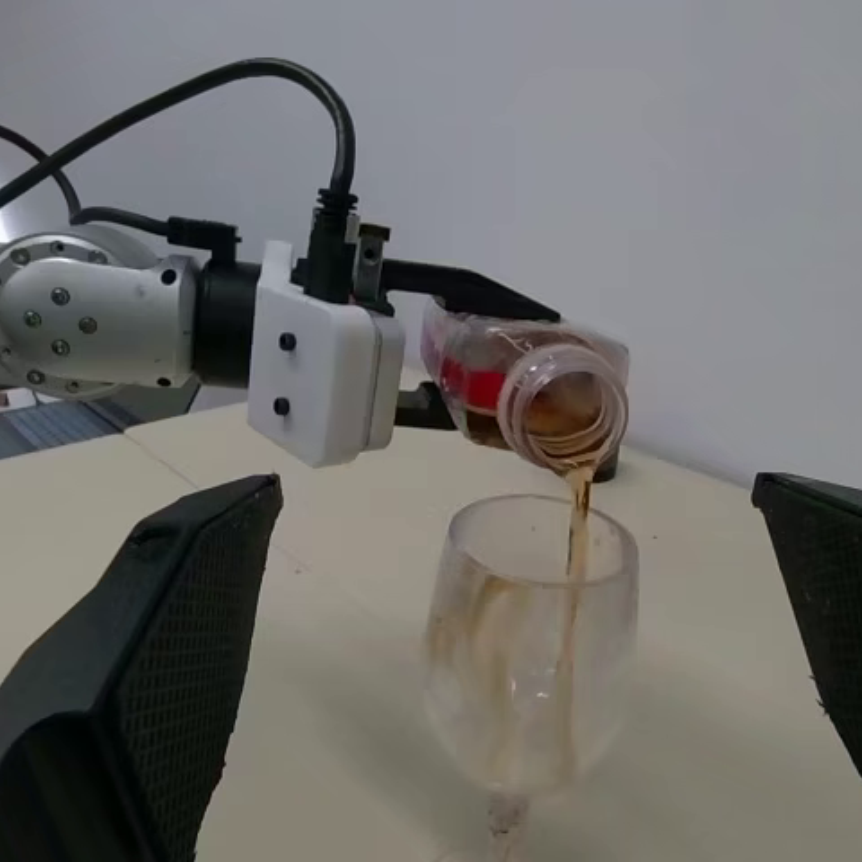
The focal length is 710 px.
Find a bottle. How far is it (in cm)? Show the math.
Position in the image: (530, 387)
Edges: (512, 449), (533, 321)
Span in the image = sqrt((533 - 512)**2 + (449 - 321)**2) = 130 px
Real span ~ 4.1 cm
Depth = focal length * real span / span in the image = 710 * 4.1 / 130 = 22.4 cm
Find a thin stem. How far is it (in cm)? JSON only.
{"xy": [505, 818], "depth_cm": 29.9}
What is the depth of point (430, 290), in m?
0.248
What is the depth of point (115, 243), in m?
0.227
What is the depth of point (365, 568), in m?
0.478
